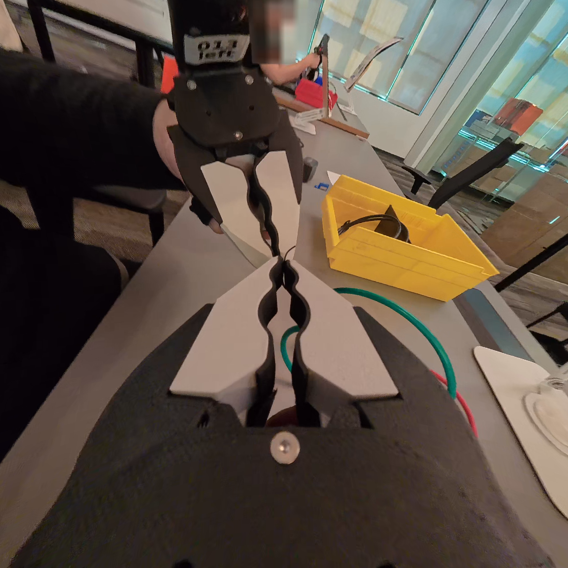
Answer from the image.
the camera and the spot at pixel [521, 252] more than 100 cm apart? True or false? True.
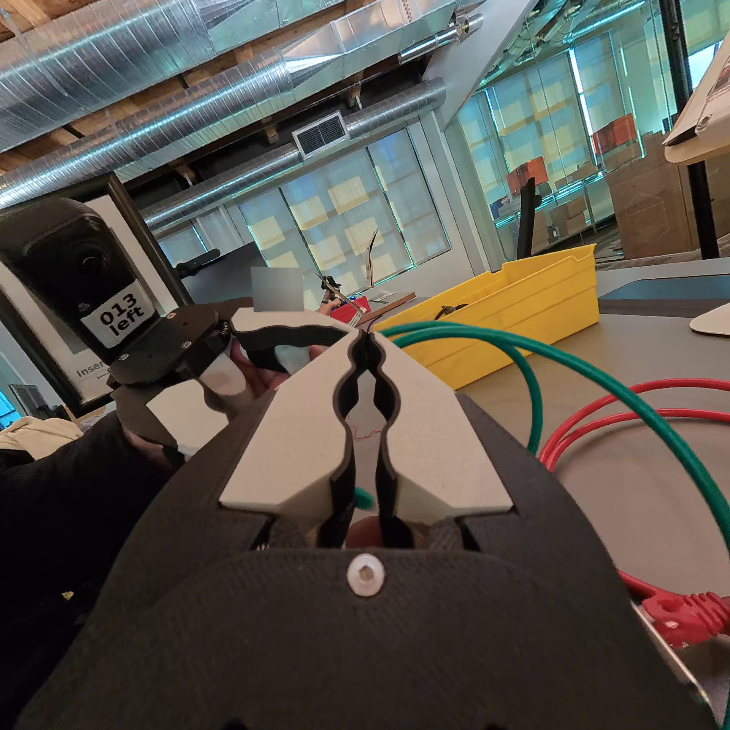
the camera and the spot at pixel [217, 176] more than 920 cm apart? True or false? False.
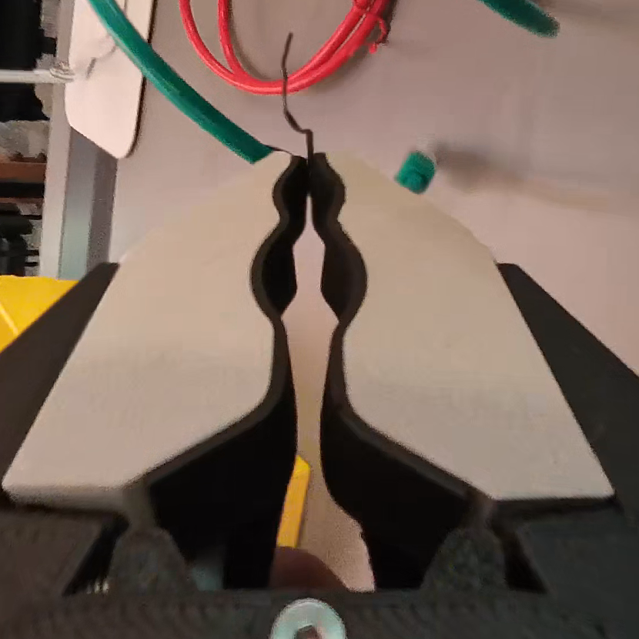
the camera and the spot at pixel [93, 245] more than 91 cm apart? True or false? False.
